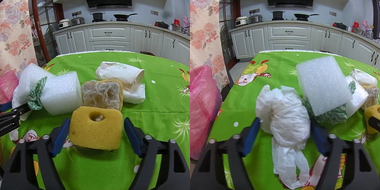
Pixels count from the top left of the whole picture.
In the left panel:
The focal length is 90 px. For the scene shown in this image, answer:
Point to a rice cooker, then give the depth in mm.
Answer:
(64,23), 1364 mm

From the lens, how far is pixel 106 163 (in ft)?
0.311

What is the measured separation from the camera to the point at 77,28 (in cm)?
129.3

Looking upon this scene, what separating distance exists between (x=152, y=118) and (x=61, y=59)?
408mm

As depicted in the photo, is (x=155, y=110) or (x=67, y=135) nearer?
(x=67, y=135)

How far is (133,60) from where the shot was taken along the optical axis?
28.4 centimetres

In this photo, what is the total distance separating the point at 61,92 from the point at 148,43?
1.623 meters

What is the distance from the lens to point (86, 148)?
11.4 centimetres

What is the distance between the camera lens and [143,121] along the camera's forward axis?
0.128m

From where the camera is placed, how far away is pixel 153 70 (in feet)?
0.758

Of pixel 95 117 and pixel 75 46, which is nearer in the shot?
pixel 95 117

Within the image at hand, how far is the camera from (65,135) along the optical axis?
9.2cm

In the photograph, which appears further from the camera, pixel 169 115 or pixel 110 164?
pixel 169 115

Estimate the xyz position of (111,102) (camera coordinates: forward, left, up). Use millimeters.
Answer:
(126, -24, -11)

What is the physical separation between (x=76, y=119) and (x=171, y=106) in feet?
0.600

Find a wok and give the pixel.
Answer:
(122, 15)

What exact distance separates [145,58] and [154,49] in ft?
4.416

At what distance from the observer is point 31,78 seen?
0.406 ft

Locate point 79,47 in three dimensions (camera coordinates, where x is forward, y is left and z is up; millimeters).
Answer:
(1588, 307, 928)
